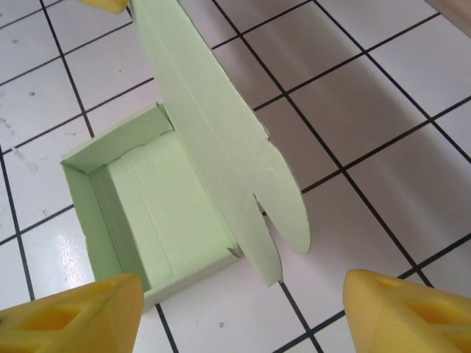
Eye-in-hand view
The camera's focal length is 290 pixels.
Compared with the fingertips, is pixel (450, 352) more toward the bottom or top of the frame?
bottom

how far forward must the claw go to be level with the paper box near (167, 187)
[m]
0.180

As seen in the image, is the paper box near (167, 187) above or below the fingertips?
above

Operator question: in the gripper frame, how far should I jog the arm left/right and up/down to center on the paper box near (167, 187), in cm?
6.8 to the left; 6.0 down

